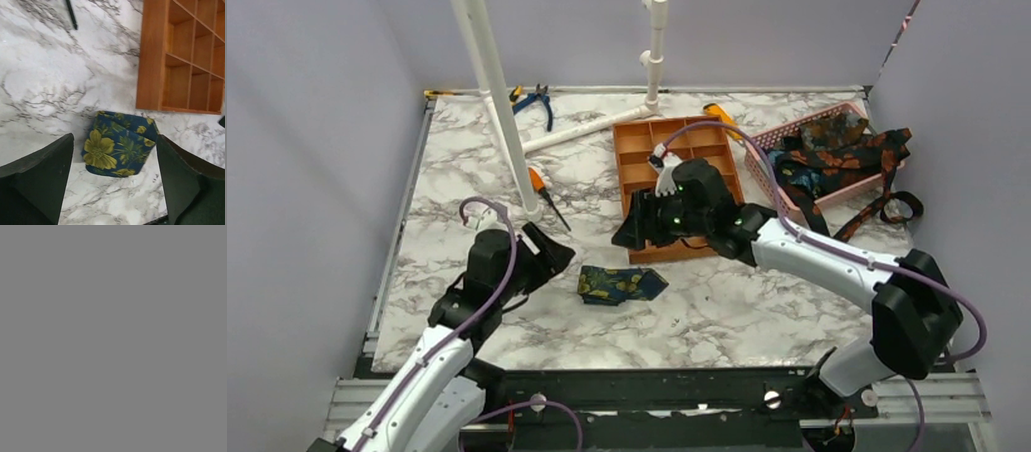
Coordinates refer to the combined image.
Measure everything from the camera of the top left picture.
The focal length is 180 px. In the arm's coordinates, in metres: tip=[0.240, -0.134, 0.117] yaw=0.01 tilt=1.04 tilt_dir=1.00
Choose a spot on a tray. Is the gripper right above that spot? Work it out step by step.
Tray: pixel (152, 56)
Spot straight below the gripper: (59, 126)
Error right in the image: about 0.140 m
Error up in the image: about 0.102 m
Image right, in the arm's axes = (cos(yaw), sin(yaw)) = (cos(0.01), sin(0.01)) = (1.000, 0.010)
Image up, in the arm's axes = (-sin(yaw), cos(yaw)) = (-0.010, 1.000)
Move = error right * image right + error up * image up = 0.140 * (1.000, 0.010) + 0.102 * (-0.010, 1.000) = (0.139, 0.103) m
New position = tip + move = (0.240, -0.134) + (0.139, 0.103) = (0.379, -0.031) m
Distance to move = sqrt(0.139^2 + 0.103^2) = 0.173 m
Lined up (within 0.02 m)? 0.173 >= 0.02, so no
